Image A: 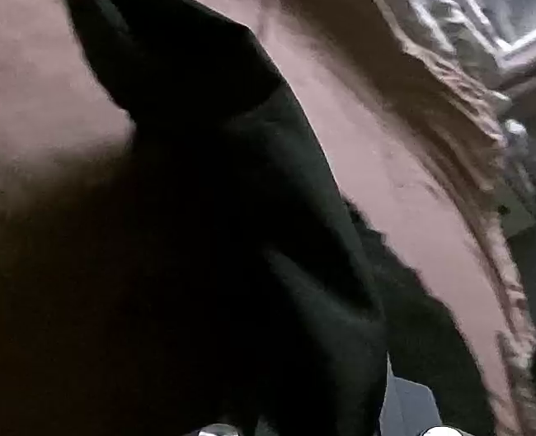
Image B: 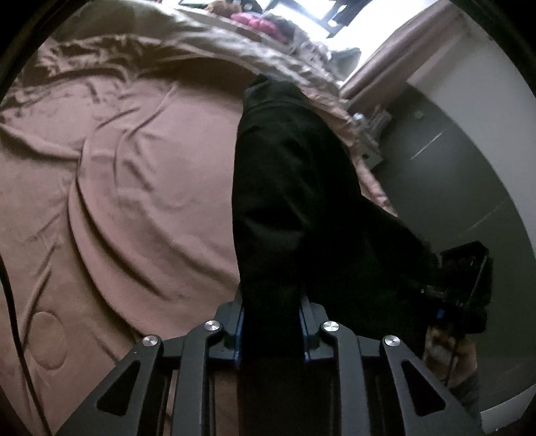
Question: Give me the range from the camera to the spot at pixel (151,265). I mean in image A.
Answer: About 30.9 cm.

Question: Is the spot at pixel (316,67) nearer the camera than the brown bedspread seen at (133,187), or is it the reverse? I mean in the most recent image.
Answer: The brown bedspread seen at (133,187), it seems.

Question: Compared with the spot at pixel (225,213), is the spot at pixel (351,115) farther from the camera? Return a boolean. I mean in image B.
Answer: True

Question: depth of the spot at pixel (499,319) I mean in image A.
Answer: About 79.7 cm.

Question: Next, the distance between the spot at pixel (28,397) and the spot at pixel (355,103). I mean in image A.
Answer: ~64.2 cm

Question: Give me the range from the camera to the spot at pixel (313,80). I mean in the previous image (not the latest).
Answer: Somewhere near 65.8 cm.

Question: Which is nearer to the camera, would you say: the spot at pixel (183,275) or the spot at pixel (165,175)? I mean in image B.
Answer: The spot at pixel (183,275) is closest.

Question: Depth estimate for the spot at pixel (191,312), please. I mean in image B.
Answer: Close to 16.9 cm.

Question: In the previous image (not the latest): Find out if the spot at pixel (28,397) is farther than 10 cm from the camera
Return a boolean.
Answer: True

